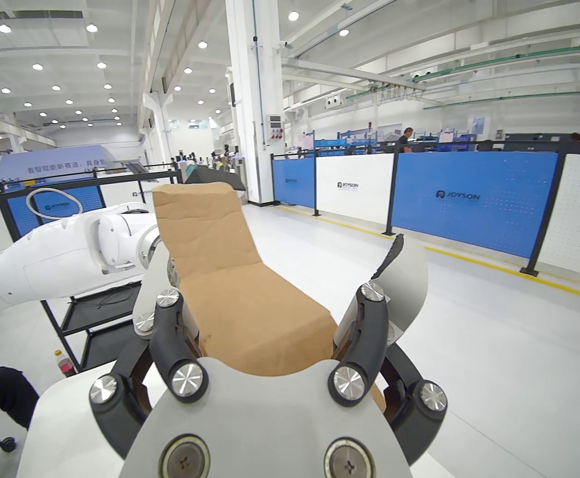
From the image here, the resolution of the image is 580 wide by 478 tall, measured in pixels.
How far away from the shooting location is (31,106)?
17.841 feet

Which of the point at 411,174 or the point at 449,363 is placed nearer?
the point at 449,363

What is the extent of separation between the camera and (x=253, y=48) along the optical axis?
361.5 cm

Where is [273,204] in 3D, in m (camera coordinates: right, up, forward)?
(-0.053, 0.613, 4.799)

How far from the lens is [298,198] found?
4.262 m

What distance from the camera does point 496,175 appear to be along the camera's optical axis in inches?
74.02

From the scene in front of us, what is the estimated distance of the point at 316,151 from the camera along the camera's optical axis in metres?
3.696

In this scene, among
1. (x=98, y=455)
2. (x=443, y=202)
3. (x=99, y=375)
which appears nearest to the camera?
(x=98, y=455)

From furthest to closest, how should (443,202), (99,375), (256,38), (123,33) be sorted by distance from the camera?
(123,33) → (256,38) → (443,202) → (99,375)

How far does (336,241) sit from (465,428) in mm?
2057

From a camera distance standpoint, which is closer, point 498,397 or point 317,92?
point 498,397

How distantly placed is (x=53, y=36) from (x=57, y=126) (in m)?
2.664

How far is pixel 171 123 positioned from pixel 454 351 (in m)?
7.000

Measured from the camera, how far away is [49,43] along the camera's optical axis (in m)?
3.960

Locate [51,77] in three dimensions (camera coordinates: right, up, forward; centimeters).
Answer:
(-536.5, 381.8, 497.4)

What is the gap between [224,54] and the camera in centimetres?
510.8

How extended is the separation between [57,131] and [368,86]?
8447mm

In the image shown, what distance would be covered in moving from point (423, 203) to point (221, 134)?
524.9 centimetres

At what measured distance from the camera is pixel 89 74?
5.351 meters

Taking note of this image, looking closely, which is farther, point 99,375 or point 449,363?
point 449,363

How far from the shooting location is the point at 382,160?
2796 millimetres

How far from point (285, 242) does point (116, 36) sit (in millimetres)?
5711

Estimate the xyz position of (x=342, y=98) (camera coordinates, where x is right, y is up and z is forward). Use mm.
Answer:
(1909, 3743, 5924)
